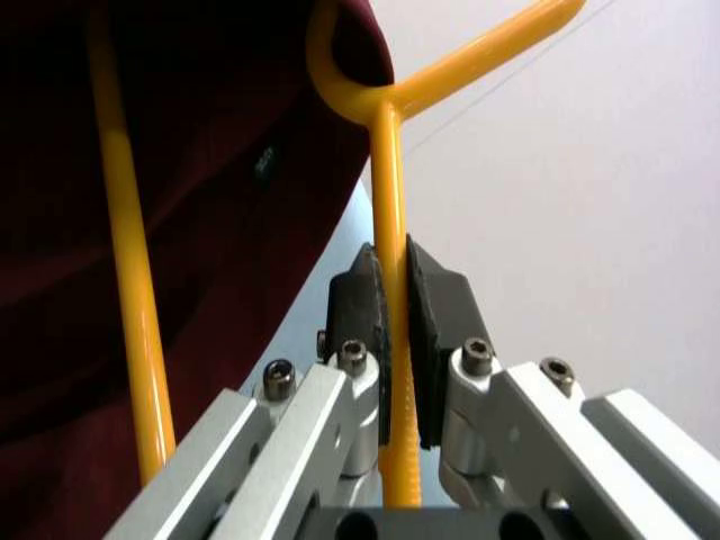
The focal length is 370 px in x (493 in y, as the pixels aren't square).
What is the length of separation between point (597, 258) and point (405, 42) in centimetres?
39.5

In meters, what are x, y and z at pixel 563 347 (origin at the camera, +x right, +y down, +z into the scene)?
(0.288, 0.078, 0.509)

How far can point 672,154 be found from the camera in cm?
50.2

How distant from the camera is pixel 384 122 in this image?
0.142 metres

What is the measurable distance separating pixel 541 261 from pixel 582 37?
262 mm

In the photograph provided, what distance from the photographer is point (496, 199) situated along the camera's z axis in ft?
1.824

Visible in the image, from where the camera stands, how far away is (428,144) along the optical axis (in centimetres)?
59.4

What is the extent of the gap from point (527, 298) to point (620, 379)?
5.51 inches

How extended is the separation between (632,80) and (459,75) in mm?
545

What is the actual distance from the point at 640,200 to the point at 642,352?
0.516 feet

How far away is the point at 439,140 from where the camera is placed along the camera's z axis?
590mm

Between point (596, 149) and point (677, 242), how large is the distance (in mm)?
139

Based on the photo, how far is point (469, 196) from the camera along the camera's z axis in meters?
0.568

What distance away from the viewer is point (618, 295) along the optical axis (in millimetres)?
499

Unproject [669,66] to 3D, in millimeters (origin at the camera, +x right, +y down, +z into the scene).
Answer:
(441, -217, 512)

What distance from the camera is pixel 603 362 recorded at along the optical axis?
1.620 feet

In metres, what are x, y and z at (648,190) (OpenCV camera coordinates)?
(0.405, -0.086, 0.505)

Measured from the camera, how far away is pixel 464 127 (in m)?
0.582

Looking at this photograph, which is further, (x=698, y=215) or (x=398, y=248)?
(x=698, y=215)

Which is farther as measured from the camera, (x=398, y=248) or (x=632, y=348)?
(x=632, y=348)
